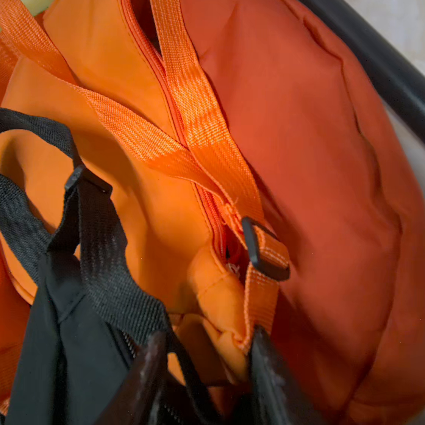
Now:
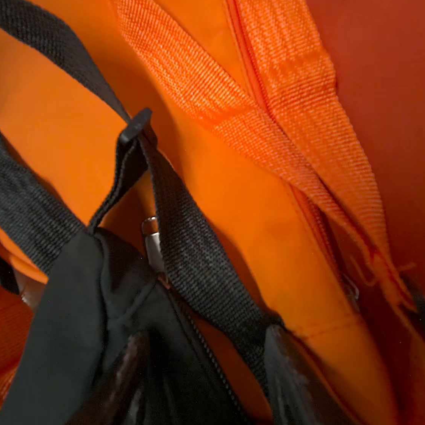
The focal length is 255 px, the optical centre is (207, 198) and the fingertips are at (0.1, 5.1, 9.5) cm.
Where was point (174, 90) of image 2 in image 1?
[136, 151]
